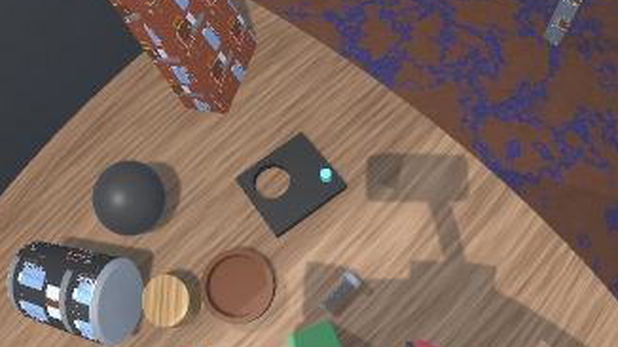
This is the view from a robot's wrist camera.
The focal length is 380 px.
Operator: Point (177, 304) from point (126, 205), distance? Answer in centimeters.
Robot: 8.8 cm
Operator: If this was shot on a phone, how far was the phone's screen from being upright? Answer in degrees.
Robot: 66°
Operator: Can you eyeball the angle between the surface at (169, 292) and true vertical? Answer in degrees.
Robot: 90°
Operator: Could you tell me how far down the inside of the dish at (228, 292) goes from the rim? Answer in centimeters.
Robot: 0.8 cm
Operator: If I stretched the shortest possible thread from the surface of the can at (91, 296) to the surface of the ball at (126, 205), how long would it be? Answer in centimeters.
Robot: 2.0 cm
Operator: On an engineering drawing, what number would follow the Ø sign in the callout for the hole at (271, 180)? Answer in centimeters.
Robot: 3.2 cm
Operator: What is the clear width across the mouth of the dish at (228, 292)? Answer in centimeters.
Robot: 5.1 cm
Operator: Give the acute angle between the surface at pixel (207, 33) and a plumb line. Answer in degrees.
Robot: 13°
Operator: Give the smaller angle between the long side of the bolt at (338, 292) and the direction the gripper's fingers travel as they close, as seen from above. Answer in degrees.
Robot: 41°
